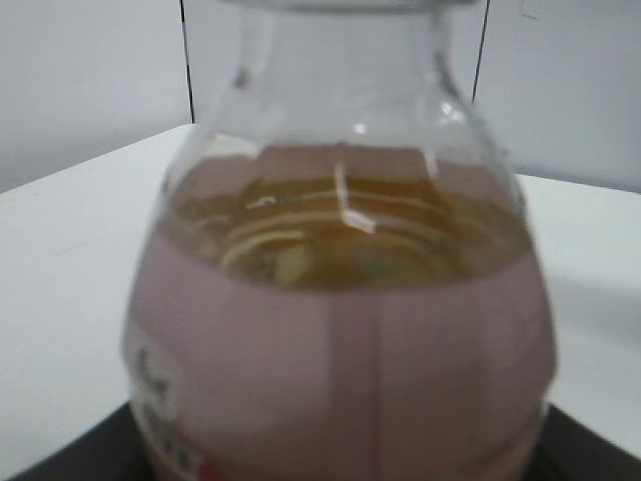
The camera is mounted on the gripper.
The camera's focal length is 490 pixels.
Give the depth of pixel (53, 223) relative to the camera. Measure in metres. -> ~0.35m
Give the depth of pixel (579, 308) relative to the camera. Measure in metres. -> ~0.28m
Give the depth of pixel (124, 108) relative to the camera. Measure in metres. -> ~0.52m
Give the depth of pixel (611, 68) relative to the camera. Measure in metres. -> ~0.39m
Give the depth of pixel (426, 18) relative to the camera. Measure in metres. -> ~0.44m
